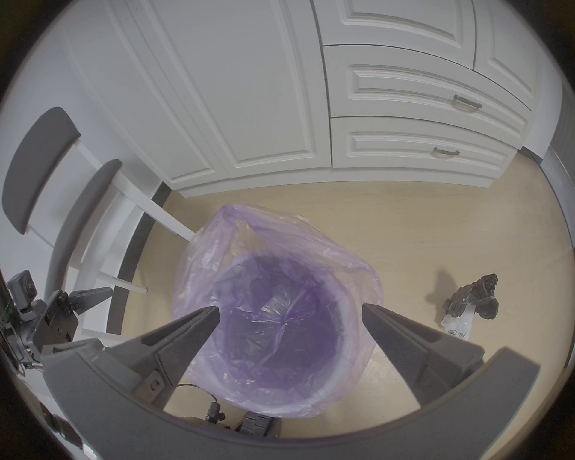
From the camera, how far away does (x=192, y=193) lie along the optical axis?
75.0 centimetres

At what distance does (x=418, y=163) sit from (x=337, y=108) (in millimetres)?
343

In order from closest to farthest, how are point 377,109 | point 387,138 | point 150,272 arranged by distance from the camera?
point 377,109, point 387,138, point 150,272

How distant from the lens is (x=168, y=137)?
16.78 inches

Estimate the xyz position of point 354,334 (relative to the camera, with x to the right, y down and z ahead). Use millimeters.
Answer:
(76, 117, 147)

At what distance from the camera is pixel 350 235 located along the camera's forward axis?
46.4cm

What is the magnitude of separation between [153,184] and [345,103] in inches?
41.93

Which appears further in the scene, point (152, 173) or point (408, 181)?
point (152, 173)

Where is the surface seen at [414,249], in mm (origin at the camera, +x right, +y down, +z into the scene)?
(383, 57, 389)

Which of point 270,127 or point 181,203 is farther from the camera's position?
point 181,203

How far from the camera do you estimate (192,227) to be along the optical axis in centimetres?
65.7

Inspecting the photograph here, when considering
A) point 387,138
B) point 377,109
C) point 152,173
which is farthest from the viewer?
point 152,173

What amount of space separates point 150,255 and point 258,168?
2.374ft

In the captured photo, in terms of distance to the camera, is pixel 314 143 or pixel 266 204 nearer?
pixel 314 143

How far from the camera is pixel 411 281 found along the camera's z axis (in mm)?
351

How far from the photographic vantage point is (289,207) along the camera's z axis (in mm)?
575

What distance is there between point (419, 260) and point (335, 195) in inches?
13.90

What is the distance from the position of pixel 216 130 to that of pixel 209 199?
386 mm

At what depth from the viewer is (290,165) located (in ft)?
1.725

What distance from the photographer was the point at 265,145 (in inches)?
18.10

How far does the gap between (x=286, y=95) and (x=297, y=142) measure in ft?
0.490

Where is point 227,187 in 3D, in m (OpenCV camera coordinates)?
(-0.278, -0.200, 0.679)

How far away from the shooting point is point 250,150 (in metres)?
0.483
